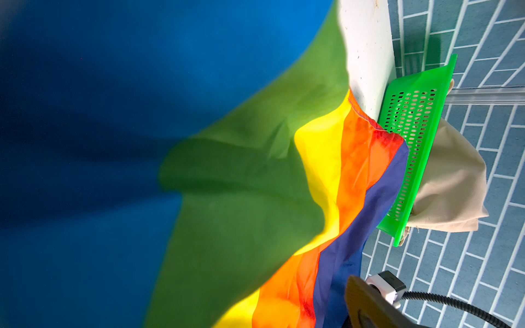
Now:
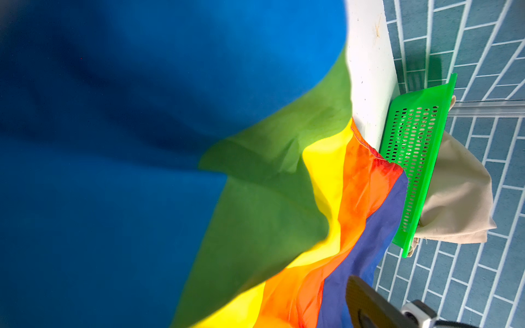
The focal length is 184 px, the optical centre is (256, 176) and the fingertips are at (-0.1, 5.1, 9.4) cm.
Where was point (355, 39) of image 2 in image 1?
[352, 3]
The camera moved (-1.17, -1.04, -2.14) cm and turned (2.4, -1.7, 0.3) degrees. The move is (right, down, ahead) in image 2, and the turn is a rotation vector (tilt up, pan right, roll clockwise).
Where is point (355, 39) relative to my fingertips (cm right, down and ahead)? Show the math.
In image 1: (352, 3)
Lens distortion: small
Corrected for the turn = (352, 3) rotated by (-2.4, 1.7, -0.3) degrees = (354, 14)
Shift in y = 14 − 39 = -25 px
Pixels from centre = 14 − 176 = -162 px
Depth = (focal length × move down − pixels from centre × move ahead) ÷ shift = (184 × (-1.04) − (-162) × (-2.14)) ÷ (-25) = (-191.36 − 346.68) ÷ (-25) = -538.04 ÷ (-25) = 21.5 cm
Right of the camera ≈ 11.6 cm
Down from the camera ≈ -15.1 cm
From the fingertips = (right, down, depth) − fingertips = (11.6, -15.1, 21.5) − (-0.1, 5.1, 9.4) = (11.7, -20.2, 12.1) cm
Would closing now pinch that exact spot? no
